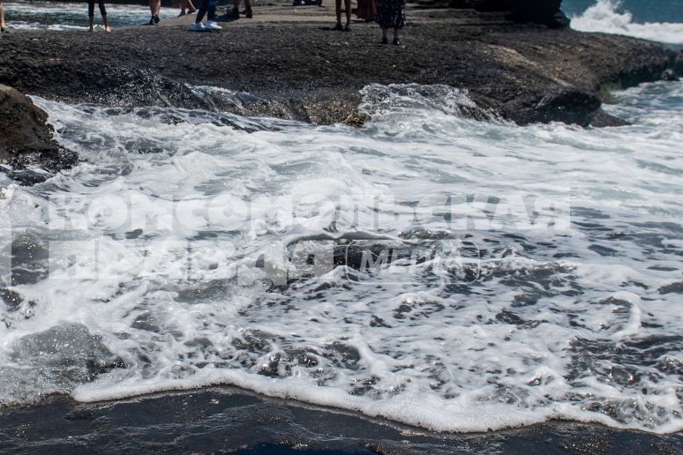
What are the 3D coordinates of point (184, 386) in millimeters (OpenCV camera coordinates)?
(-649, 656, 4012)

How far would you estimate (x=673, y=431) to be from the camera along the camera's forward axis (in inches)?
155

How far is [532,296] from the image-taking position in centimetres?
539

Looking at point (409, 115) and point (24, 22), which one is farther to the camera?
point (24, 22)

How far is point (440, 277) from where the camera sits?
5.62m

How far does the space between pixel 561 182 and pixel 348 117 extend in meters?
2.47

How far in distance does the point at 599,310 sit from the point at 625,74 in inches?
533

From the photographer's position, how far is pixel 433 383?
4.22m

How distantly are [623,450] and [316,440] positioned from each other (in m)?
1.13

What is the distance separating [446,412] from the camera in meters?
3.96

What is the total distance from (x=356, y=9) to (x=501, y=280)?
1243cm

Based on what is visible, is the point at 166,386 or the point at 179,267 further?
the point at 179,267

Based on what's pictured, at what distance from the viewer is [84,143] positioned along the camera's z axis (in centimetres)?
771

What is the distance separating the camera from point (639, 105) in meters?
15.7

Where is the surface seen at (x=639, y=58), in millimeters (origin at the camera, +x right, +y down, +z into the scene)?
(5358, -3079, 18761)

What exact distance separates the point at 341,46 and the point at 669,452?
9.57 m

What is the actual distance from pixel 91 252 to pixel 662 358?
299 cm

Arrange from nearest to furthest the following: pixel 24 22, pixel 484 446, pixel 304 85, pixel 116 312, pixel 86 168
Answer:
pixel 484 446
pixel 116 312
pixel 86 168
pixel 304 85
pixel 24 22

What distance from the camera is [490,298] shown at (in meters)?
5.32

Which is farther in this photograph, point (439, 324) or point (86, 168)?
point (86, 168)

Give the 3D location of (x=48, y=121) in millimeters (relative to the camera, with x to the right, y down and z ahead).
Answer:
(-2337, -848, 7646)

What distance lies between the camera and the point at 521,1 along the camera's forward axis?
2120 centimetres

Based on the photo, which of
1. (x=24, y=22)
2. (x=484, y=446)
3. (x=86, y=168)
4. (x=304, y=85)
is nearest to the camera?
(x=484, y=446)
